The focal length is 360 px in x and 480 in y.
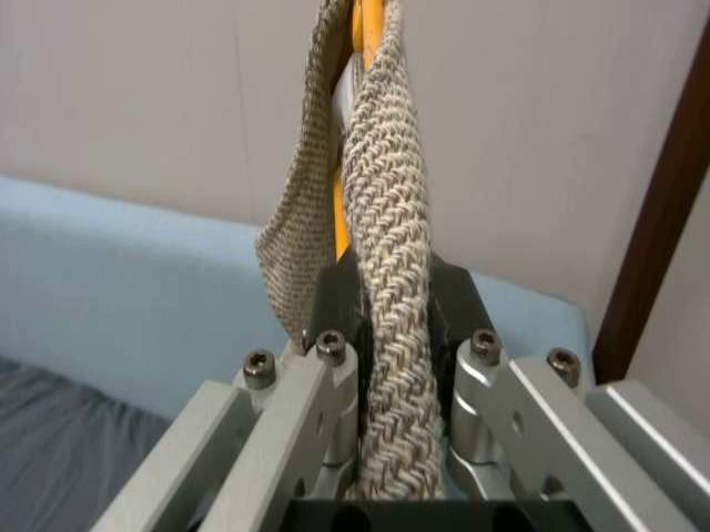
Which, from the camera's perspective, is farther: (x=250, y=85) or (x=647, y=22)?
(x=250, y=85)

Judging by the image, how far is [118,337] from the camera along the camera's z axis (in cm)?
88.1

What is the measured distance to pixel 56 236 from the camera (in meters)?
0.839

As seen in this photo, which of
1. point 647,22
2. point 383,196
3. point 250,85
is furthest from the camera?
point 250,85

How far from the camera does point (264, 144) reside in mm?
758

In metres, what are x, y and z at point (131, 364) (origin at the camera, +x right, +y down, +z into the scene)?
(-0.552, 0.185, 0.896)

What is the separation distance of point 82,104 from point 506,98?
3.066 feet

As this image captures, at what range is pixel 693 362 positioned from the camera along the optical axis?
69.0 cm

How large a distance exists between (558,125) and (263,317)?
1.967ft

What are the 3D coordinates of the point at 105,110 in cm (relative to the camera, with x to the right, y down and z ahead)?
(-57.5, -27.2, 83.6)

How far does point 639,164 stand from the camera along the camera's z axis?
1.928 feet

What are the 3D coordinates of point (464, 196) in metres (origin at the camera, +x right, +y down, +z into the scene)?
(0.213, -0.098, 0.682)

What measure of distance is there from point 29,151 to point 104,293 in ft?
1.304

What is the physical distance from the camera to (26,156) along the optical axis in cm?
95.5

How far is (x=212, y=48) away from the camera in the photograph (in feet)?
2.345

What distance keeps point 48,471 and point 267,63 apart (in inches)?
30.90

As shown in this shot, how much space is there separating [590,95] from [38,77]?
1.172 metres

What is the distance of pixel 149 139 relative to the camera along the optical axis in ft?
2.731

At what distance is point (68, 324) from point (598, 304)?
1226mm

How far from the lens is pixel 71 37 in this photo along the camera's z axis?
2.592 feet

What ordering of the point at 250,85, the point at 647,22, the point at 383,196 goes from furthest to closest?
the point at 250,85
the point at 647,22
the point at 383,196

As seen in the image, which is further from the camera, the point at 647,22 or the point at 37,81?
the point at 37,81
